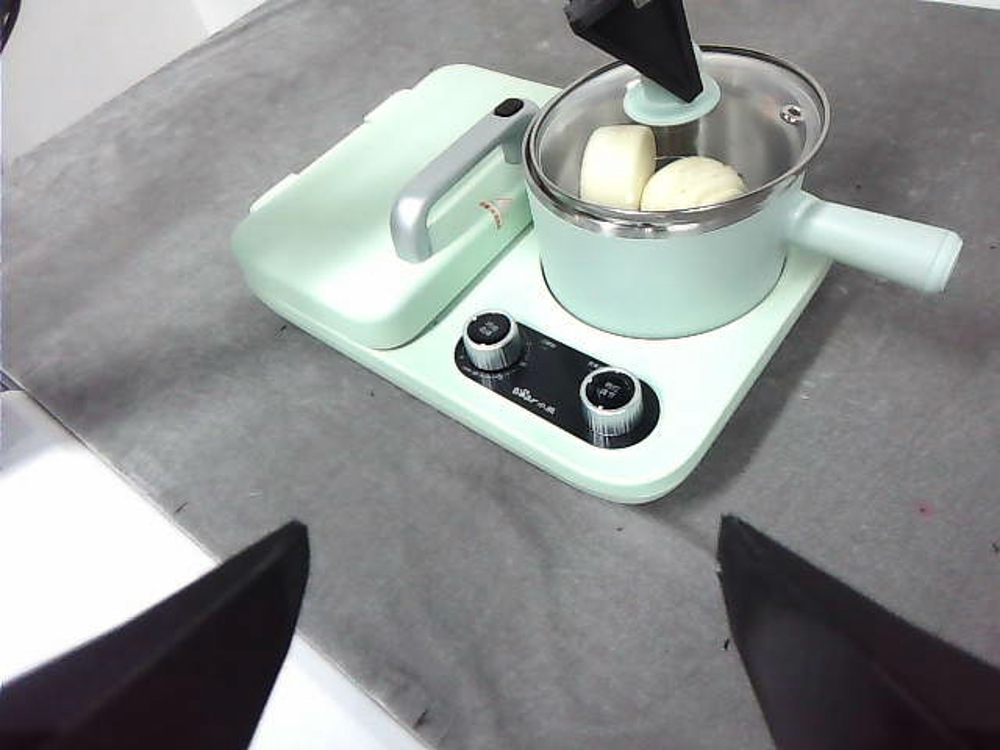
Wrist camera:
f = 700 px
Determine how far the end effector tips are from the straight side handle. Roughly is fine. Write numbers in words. Thirty-one centimetres.
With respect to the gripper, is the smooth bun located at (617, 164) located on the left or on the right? Right.
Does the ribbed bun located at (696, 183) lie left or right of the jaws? Right.
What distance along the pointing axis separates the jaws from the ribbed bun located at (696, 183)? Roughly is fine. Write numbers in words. Thirty centimetres.
